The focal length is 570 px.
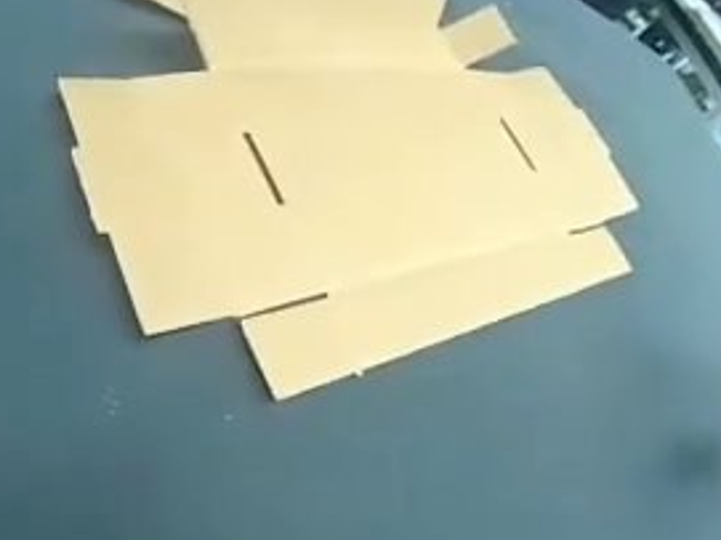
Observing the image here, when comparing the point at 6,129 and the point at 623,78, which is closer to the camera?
the point at 6,129

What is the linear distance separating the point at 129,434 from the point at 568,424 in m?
0.23

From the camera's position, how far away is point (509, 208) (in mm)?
341

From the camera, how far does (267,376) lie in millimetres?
218

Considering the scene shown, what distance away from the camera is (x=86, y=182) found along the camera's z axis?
0.719ft

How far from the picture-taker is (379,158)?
1.006ft

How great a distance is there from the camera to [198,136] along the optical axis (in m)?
0.26

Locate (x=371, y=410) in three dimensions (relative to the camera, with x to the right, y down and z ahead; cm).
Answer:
(0.5, 6.0, 23.4)

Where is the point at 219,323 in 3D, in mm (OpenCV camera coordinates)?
(-56, 21, 221)

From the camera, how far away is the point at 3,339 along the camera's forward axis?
0.584 feet

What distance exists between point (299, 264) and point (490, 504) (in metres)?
0.14

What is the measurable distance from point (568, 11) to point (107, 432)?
2.174 ft

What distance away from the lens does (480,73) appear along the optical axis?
406 mm

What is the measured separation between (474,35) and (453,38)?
0.058 feet

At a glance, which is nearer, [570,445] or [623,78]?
[570,445]

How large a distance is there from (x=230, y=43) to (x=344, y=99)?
7.2cm

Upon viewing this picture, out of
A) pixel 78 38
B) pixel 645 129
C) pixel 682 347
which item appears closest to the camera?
pixel 78 38

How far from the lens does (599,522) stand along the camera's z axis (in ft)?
0.89

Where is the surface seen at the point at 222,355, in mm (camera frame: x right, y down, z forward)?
(-54, 33, 215)

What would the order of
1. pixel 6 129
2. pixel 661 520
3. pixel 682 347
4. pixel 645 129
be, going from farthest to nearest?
pixel 645 129 > pixel 682 347 > pixel 661 520 > pixel 6 129

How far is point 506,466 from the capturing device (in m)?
0.26

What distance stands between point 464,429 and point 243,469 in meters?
0.11

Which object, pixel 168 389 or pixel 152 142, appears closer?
pixel 168 389
